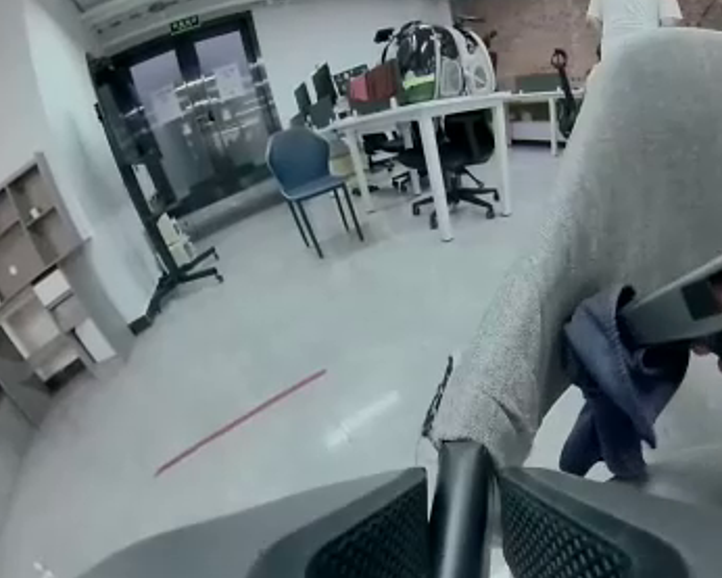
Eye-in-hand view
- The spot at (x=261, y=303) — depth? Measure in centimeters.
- About 188.5 centimeters
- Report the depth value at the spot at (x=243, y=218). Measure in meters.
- About 4.517 meters
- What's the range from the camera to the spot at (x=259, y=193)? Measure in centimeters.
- About 470.8 centimeters
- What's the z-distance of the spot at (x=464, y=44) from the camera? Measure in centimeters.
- About 139.0 centimeters
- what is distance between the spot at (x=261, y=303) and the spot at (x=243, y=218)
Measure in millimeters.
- About 3040 millimeters
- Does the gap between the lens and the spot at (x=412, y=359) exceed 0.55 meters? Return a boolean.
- True
